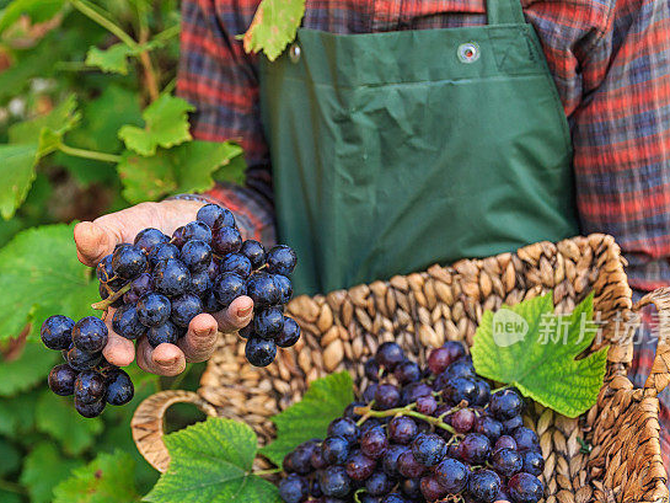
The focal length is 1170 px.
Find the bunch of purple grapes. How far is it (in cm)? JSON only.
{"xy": [417, 450], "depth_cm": 80.8}
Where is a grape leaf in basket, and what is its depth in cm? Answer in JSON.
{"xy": [542, 353], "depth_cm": 86.0}
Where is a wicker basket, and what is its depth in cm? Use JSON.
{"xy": [418, 328], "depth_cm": 92.6}
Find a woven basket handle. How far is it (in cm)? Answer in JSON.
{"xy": [669, 333], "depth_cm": 78.6}
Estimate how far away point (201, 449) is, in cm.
85.7
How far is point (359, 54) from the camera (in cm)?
86.4
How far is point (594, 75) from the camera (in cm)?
83.7
